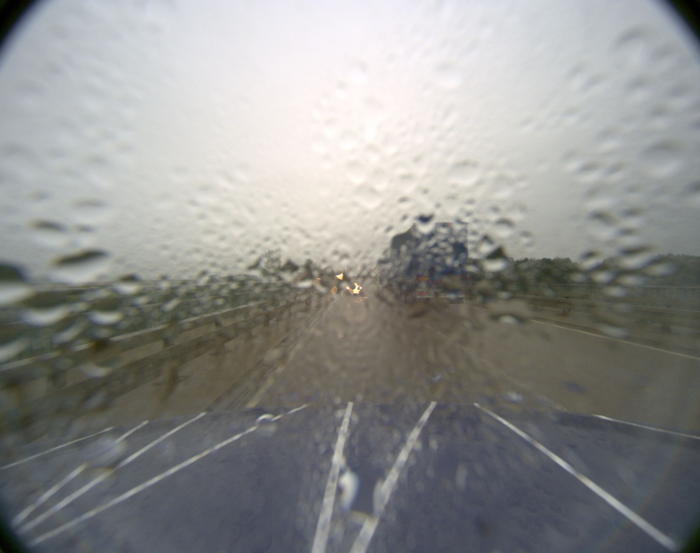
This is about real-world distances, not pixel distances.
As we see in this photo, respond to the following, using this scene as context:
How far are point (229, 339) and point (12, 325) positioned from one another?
3034mm

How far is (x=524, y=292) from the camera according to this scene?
1154 centimetres

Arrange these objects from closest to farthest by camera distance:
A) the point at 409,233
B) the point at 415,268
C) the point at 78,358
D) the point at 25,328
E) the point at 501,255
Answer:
1. the point at 25,328
2. the point at 78,358
3. the point at 501,255
4. the point at 415,268
5. the point at 409,233

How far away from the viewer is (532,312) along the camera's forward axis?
1010 centimetres

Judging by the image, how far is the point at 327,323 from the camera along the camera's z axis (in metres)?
9.17

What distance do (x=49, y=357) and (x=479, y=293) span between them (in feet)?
57.3

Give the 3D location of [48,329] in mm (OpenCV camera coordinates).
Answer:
(-5161, 855, 4189)

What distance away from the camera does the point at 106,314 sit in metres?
5.21

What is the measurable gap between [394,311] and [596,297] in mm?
7229

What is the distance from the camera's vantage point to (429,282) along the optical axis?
1012 cm

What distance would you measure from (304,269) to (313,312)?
43422 mm

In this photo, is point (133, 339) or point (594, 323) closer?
point (133, 339)

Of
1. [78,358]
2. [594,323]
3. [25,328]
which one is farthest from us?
[594,323]

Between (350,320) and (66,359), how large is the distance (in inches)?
288

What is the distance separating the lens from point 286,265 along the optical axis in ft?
116

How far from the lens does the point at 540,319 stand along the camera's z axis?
845cm

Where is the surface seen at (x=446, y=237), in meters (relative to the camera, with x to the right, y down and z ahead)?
(3.93, -1.74, 10.19)

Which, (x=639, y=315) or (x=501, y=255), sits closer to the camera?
(x=639, y=315)

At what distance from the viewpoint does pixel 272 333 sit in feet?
24.1

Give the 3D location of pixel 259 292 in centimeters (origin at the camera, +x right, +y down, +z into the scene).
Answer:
(-512, 74, 1367)

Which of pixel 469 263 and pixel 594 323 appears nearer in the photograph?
pixel 594 323

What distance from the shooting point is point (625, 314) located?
639cm

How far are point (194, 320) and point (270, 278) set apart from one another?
27.5 m
